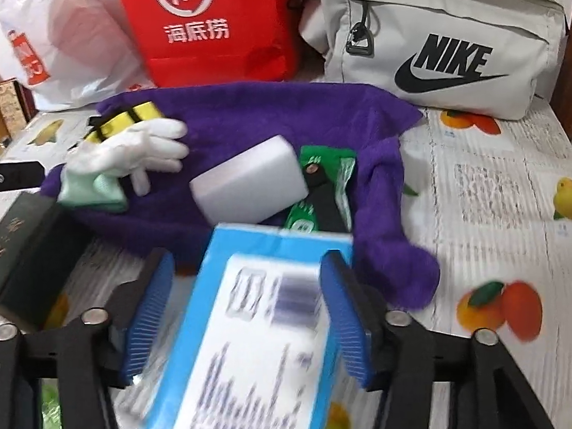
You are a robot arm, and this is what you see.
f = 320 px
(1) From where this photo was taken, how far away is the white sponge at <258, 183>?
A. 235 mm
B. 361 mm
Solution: A.
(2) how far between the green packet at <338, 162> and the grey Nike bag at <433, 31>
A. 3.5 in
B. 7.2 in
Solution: B.
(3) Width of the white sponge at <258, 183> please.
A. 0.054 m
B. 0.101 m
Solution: A.
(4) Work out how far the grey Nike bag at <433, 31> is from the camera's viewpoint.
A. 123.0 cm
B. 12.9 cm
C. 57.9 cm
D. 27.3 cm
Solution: D.
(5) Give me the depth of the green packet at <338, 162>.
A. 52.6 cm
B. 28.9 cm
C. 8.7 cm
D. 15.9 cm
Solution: B.
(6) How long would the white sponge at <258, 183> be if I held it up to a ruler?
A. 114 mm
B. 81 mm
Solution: B.
